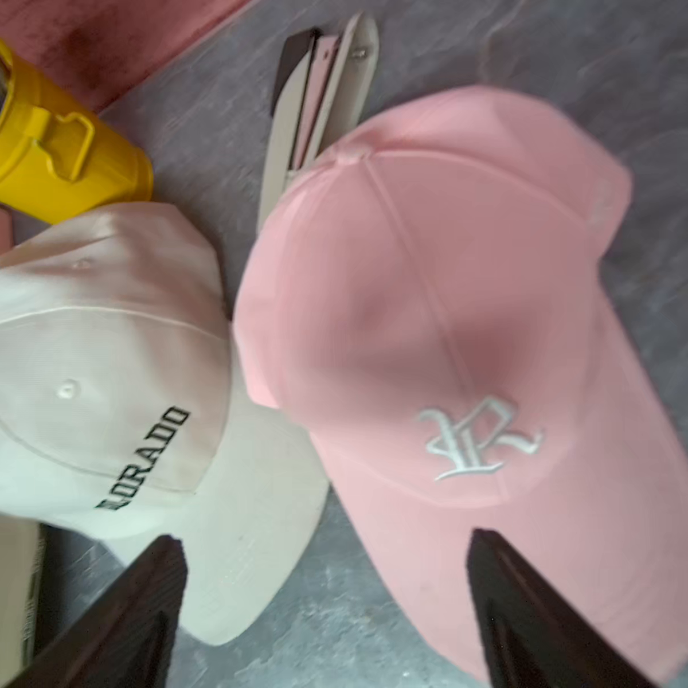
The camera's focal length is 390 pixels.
Alignment to the pink cap at pixel 463,333, two components please: lateral and vertical.
Shift it 50 mm to the right and 27 mm up.
Should the TCP slide left or right to align with the white cap at pixel 88,370?
My answer: left.
Compute the depth of the pink cap at pixel 463,333 in camera coordinates.
The camera is 138 mm from the pink cap at pixel 463,333.
gripper pushed 210 mm where it points... still short of the white cap at pixel 88,370? Return a boolean.
false
